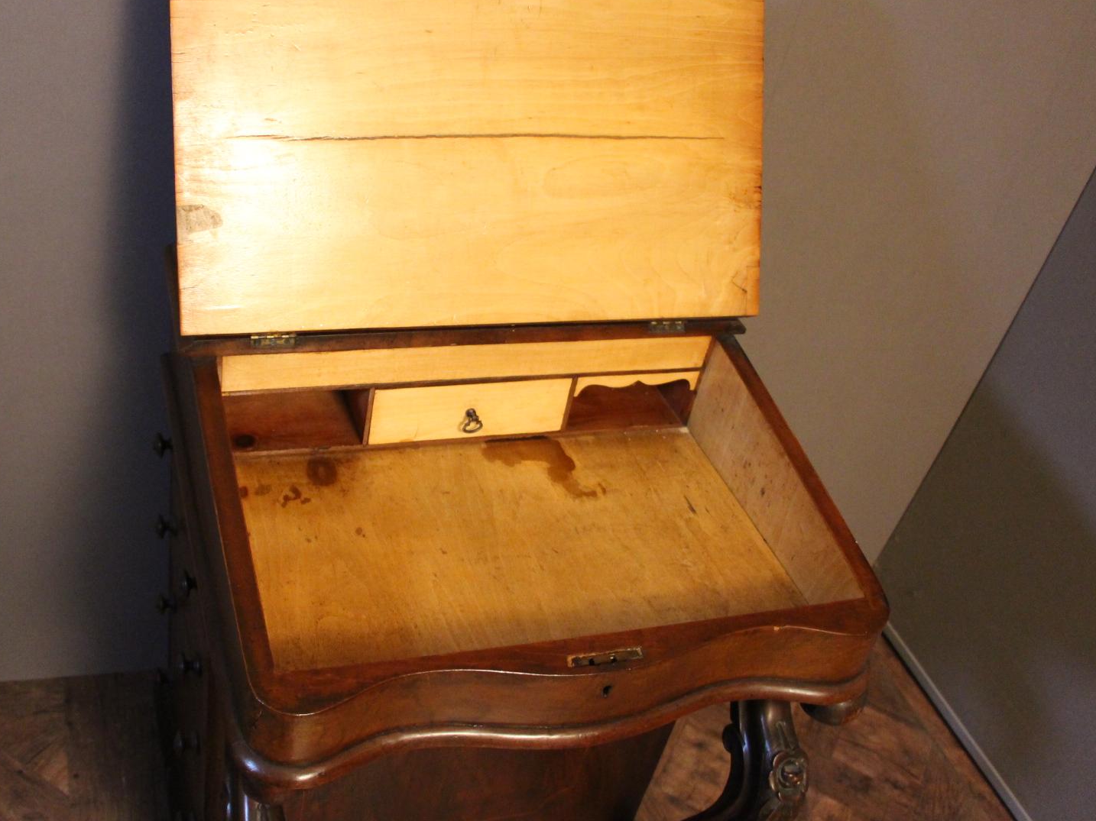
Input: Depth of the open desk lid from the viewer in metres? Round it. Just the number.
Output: 1.3
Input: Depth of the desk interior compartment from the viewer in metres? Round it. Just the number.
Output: 1.3
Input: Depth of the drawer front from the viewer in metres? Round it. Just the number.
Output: 1.4
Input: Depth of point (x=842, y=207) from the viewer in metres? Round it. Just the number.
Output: 1.7
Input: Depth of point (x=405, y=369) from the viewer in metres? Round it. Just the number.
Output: 1.4
